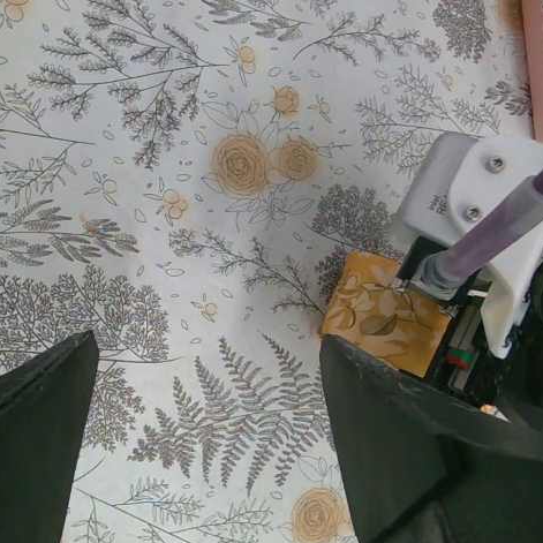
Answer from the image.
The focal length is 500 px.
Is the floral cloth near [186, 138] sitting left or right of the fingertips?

Left

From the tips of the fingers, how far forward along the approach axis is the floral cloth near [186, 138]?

Roughly 17.9 cm

